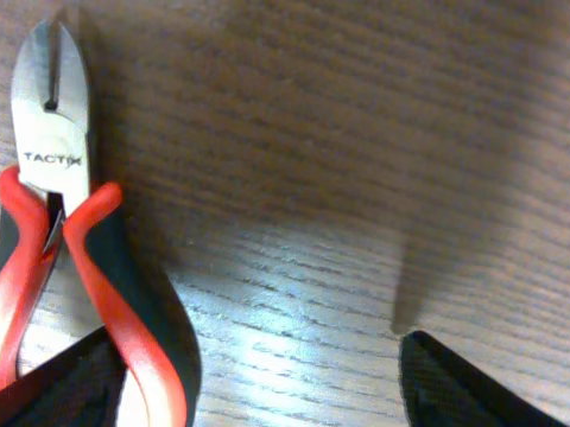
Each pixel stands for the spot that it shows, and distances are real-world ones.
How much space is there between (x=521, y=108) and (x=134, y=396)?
0.119 m

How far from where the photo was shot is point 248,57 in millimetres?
75

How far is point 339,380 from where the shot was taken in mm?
108

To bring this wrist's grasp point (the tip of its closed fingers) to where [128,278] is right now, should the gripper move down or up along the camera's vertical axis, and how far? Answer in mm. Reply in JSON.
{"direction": "up", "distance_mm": 20}

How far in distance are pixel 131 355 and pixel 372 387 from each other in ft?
0.222

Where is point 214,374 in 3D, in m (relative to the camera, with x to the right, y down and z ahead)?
(-0.019, 0.044, 0.104)

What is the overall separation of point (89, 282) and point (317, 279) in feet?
0.169

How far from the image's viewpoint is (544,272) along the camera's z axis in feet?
0.330

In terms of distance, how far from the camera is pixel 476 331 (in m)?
0.106

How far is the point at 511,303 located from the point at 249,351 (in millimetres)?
70

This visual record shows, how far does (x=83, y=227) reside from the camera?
7.4cm

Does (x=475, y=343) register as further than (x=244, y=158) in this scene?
Yes

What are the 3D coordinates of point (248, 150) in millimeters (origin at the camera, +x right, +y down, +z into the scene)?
(-8, -13, 81)

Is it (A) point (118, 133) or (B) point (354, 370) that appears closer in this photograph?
(A) point (118, 133)

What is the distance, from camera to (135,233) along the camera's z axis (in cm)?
8.6

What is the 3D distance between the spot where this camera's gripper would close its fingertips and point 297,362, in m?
0.015

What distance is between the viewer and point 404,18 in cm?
7.5

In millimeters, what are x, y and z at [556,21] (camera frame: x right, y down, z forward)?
(53, -38, 78)

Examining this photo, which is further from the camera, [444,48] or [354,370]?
[354,370]

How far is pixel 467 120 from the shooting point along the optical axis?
8.4 centimetres

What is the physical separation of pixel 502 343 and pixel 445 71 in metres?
0.076

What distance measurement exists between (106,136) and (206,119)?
0.83 inches

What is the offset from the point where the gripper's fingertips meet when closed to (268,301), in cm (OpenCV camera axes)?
(0.2, -1.2, 0.2)

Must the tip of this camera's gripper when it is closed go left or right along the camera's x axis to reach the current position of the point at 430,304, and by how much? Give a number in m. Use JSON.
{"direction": "right", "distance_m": 0.043}

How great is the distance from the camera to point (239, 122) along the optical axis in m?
0.079
